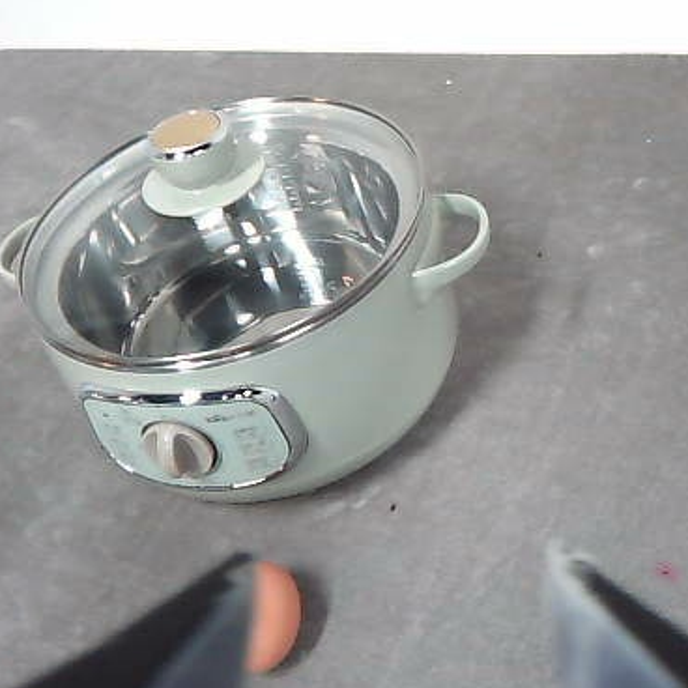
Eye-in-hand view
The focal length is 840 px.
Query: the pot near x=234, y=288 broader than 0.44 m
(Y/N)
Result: N
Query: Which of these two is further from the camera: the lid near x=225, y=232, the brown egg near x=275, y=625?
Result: lid
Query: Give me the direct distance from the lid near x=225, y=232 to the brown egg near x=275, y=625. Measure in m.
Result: 0.266
